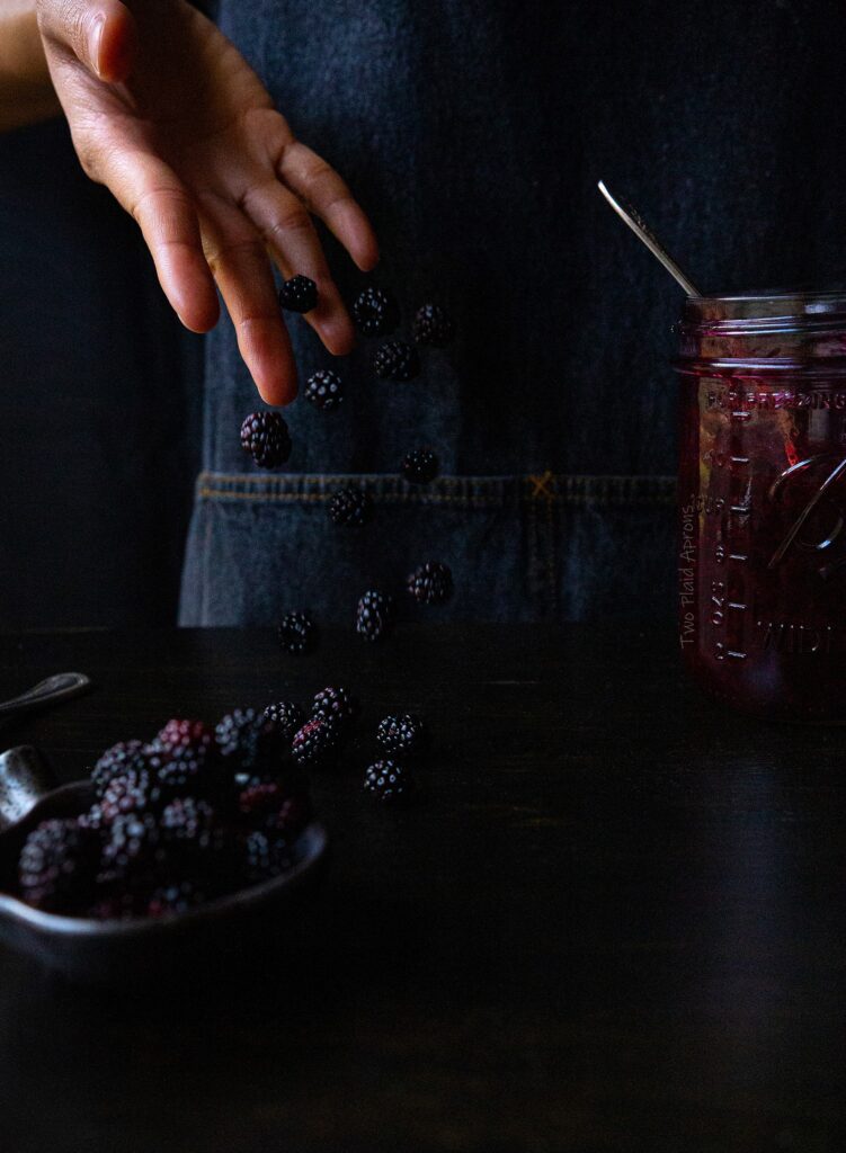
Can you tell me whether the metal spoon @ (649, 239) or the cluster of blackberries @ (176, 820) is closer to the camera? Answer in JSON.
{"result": "cluster of blackberries"}

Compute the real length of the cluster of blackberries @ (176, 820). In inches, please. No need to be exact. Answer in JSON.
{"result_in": 4}

